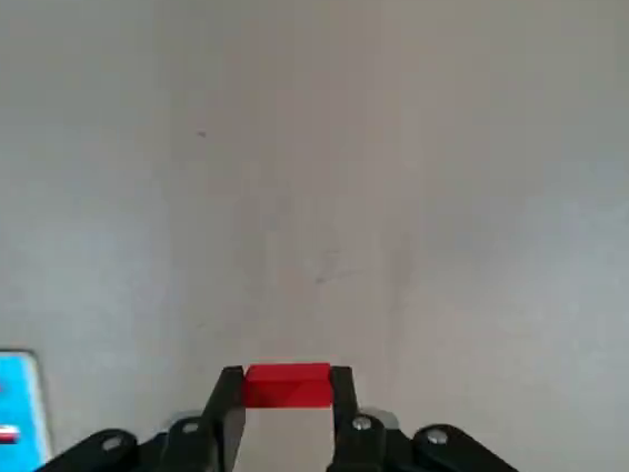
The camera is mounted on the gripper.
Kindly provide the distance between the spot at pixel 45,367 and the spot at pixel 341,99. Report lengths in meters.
0.239m.

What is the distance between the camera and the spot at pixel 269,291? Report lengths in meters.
0.240m.

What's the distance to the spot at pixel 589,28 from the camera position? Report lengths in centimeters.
19.7cm.

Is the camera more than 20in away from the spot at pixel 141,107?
No.

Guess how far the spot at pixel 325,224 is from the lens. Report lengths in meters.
0.230m.

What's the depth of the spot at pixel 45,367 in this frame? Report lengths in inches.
10.4in.

